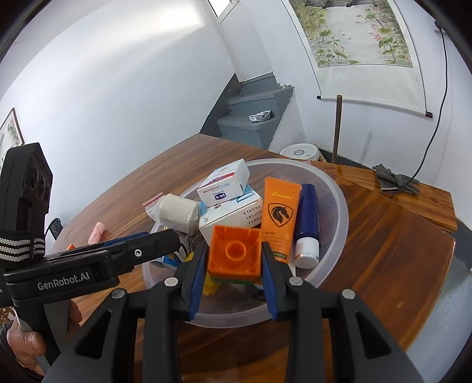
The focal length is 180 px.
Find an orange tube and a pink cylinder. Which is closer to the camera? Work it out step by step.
Orange tube: pixel (280, 194), depth ≈ 16.3 cm
Pink cylinder: pixel (96, 236), depth ≈ 33.3 cm
Comparison: 16.3 < 33.3
Closer to the camera: orange tube
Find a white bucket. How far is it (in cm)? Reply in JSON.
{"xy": [297, 150], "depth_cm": 128.9}
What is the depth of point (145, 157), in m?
1.838
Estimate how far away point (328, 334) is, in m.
0.085
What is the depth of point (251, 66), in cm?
152.1
